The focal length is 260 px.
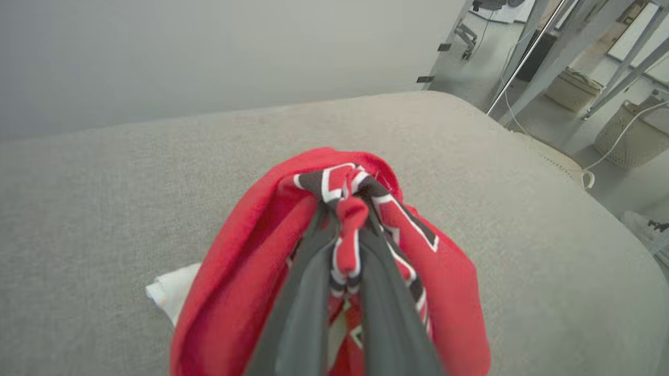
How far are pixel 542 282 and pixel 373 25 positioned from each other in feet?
1.81

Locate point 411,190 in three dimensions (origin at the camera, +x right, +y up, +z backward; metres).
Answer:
(0.086, -0.002, -0.292)

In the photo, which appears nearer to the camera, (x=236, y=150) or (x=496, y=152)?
(x=236, y=150)

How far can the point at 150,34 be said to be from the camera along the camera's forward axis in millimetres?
398

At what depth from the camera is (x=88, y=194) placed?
0.643ft

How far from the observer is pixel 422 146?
0.36 m

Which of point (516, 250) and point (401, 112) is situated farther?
point (401, 112)

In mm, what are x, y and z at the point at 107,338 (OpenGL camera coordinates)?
(-131, -87, -145)

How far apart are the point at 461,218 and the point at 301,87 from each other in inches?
18.26

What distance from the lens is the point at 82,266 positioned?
16.3cm

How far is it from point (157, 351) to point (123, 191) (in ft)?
0.42

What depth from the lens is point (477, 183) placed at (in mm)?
337

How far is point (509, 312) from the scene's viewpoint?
0.746 feet

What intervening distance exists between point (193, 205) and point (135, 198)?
45 millimetres

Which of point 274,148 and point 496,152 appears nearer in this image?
point 274,148

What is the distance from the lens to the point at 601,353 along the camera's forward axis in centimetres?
23.0

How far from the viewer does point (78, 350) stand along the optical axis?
137 mm
